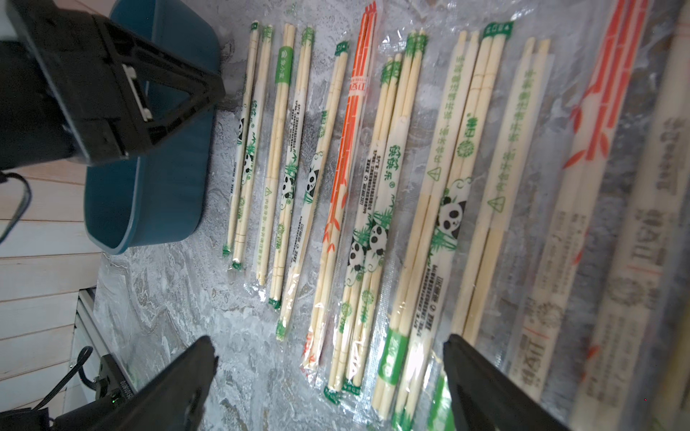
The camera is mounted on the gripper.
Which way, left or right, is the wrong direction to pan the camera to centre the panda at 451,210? left
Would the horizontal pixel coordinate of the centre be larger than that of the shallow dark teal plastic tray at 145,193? yes
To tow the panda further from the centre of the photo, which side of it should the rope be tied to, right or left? right
